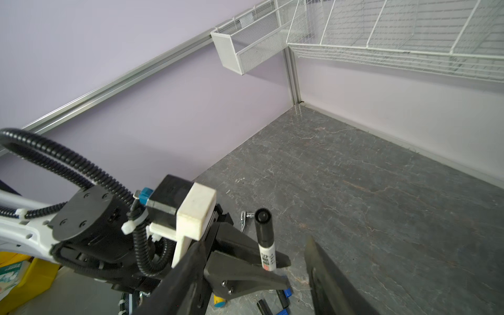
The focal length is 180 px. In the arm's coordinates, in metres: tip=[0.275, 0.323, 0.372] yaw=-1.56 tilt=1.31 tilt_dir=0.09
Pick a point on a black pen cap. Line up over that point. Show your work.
Black pen cap: at (263, 226)
Going straight down, the gripper lands: below the picture
Offset right in the picture ~ 0.001 m
Offset up in the picture ~ 0.023 m
Picture right, in the arm's axes = (cos(yaw), sin(yaw)) = (cos(-1.56), sin(-1.56)) = (0.011, -1.000)
Picture up, in the arm's axes = (-sin(yaw), cos(yaw)) = (1.000, 0.011)
Move = offset right * picture right + offset up * picture up = 0.001 * (0.011, -1.000) + 0.023 * (1.000, 0.011) = (0.023, -0.001) m
New position = tip + move = (0.275, 0.323) + (0.023, -0.001) = (0.298, 0.322) m
Length of the move = sqrt(0.023**2 + (-0.001)**2) = 0.023 m
Lined up before moving (within 0.02 m)? 0.023 >= 0.02, so no
